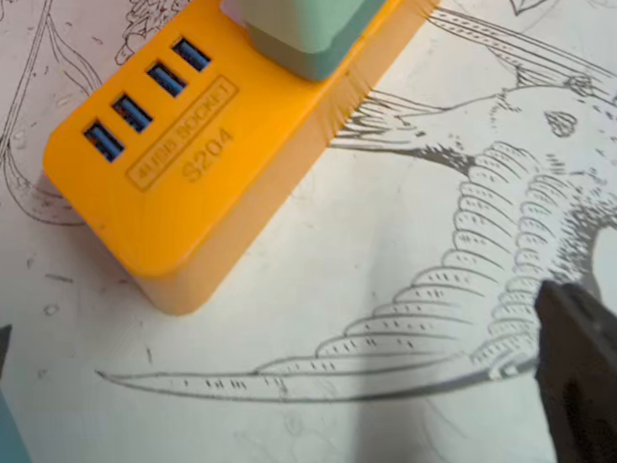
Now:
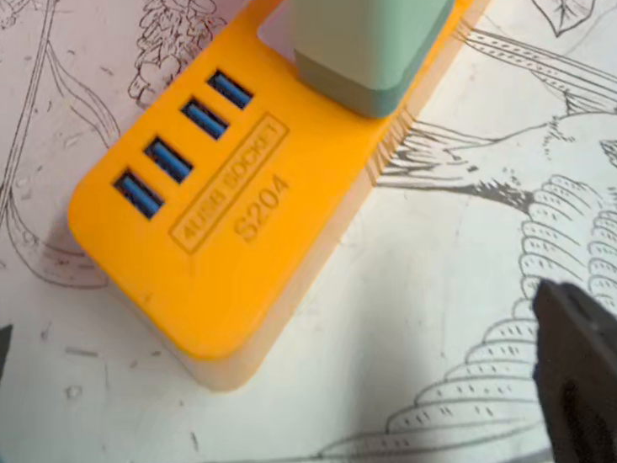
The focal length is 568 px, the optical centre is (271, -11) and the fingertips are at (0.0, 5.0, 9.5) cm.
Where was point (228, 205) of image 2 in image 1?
[179, 152]
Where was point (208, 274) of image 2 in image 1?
[156, 208]
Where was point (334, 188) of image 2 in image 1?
[274, 140]
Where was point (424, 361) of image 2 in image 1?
[357, 299]
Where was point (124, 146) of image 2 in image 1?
[95, 101]
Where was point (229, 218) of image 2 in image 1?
[178, 163]
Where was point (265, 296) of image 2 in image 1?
[204, 228]
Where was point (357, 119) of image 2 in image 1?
[300, 82]
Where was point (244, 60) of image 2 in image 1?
[206, 29]
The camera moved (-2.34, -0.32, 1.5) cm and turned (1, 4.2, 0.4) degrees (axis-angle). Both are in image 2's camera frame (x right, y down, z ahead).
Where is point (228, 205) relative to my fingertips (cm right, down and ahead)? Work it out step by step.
Same point in image 1: (179, 152)
Lens distortion: small
With the camera's turn undone = (179, 152) rotated by (-1, -4.2, -0.4) degrees = (136, 166)
Disparity in x = 136 − 228 = -92 px
Pixels from centre = 136 − 271 = -135 px
Depth = (focal length × move right − pixels from centre × move ahead) / disparity = (568 × (-2.34) − (-135) × 1.5) / (-92) = (-1329.12 − (-202.5)) / (-92) = -1126.62 / (-92) = 12.2 cm
Right of the camera ≈ -0.9 cm
Down from the camera ≈ 4.4 cm
From the fingertips = (right, down, depth) − fingertips = (-0.9, 4.4, 12.2) − (0.0, 5.0, 9.5) = (-0.9, -0.6, 2.7) cm
Between the fingers? no
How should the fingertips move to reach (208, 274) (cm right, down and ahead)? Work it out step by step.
Same point in image 1: (156, 208)
Lens distortion: small
With the camera's turn undone = (156, 208) rotated by (-1, -4.2, -0.4) degrees = (113, 224)
Disparity in x = 113 − 208 = -95 px
Pixels from centre = 113 − 271 = -158 px
Depth = (focal length × move right − pixels from centre × move ahead) / disparity = (568 × (-2.34) − (-158) × 1.5) / (-95) = (-1329.12 − (-237)) / (-95) = -1092.12 / (-95) = 11.5 cm
Right of the camera ≈ -1.3 cm
Down from the camera ≈ 5.4 cm
From the fingertips = (right, down, depth) − fingertips = (-1.3, 5.4, 11.5) − (0.0, 5.0, 9.5) = (-1.3, 0.4, 2.0) cm
Between the fingers? no
